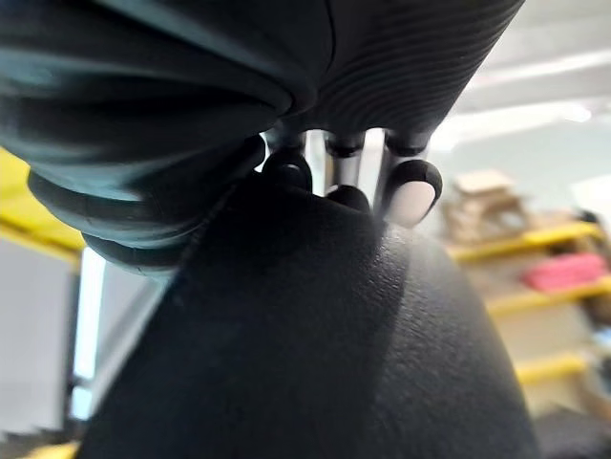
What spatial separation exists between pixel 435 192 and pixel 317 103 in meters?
0.066

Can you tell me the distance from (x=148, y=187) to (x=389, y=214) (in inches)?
3.68

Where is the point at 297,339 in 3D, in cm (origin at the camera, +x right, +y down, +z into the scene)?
(0.0, 1.8, 5.4)

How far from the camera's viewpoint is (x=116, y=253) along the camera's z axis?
0.268ft

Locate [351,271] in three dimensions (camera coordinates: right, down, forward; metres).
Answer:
(0.012, 0.007, 0.066)

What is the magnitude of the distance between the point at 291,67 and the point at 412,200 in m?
0.077

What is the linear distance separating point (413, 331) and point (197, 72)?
0.068 meters

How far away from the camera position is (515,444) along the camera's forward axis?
0.049 metres

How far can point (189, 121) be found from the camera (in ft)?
0.198

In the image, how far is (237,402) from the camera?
47mm

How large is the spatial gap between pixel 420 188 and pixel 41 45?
0.382 ft

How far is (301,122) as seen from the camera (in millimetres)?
100

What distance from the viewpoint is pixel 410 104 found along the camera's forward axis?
96 mm

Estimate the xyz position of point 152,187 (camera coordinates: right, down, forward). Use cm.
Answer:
(-3.3, -1.2, 6.4)

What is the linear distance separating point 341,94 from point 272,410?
0.283 ft

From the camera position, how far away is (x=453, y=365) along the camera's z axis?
0.058 m

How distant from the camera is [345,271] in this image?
6.5 cm

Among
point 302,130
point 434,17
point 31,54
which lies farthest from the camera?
point 302,130

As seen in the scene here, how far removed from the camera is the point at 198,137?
63 mm

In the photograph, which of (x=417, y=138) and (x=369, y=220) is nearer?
(x=369, y=220)

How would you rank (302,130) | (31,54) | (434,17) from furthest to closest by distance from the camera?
(302,130) > (434,17) > (31,54)

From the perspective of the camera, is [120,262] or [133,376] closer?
[133,376]
